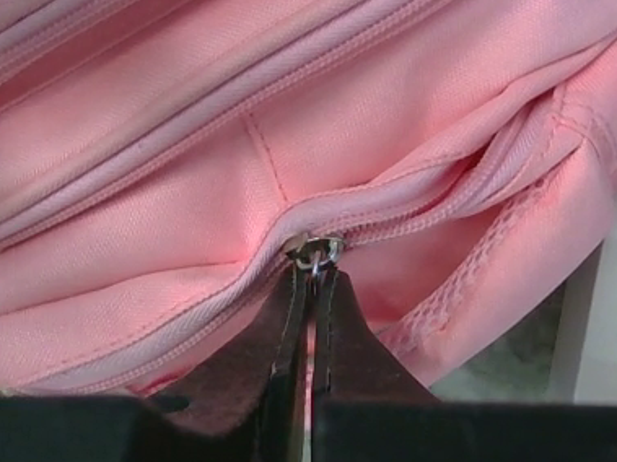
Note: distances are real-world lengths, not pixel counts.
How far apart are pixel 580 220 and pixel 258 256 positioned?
79 millimetres

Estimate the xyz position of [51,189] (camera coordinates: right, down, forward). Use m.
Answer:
(-0.058, -0.009, 0.146)

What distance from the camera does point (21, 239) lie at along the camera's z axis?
0.500 ft

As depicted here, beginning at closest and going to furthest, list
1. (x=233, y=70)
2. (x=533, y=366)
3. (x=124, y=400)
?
(x=124, y=400)
(x=233, y=70)
(x=533, y=366)

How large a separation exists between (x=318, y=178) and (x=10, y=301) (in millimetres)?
79

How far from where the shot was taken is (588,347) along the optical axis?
207 millimetres

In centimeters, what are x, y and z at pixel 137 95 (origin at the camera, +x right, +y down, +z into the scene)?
(-3.8, -3.0, 14.3)

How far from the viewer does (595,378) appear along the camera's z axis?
20.7cm

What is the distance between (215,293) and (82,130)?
0.156 ft

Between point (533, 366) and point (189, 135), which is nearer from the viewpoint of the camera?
point (189, 135)

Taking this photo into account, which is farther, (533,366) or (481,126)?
(533,366)

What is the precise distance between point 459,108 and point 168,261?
0.077m

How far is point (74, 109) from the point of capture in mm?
147

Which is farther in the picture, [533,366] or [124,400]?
[533,366]

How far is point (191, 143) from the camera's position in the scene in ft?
0.475

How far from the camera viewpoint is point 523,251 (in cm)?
15.0

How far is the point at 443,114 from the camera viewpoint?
14.9 cm

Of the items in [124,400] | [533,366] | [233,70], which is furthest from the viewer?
[533,366]

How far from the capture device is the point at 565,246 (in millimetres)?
154

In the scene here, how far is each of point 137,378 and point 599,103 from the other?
0.129 meters

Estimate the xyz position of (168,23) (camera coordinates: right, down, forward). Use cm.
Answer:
(-3.2, -4.7, 14.4)

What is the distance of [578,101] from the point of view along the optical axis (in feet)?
0.488

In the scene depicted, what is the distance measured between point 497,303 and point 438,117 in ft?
0.152
